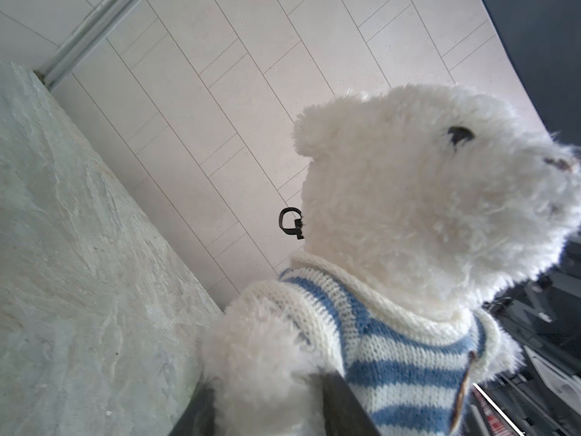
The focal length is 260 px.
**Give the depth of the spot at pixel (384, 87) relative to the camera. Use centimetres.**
69.5

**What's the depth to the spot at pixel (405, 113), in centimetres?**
12.4

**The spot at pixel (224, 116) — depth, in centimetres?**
68.7

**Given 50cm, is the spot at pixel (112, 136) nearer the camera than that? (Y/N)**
N.

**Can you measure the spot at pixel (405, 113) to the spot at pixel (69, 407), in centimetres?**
40.9

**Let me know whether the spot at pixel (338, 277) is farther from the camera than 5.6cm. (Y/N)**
Y.

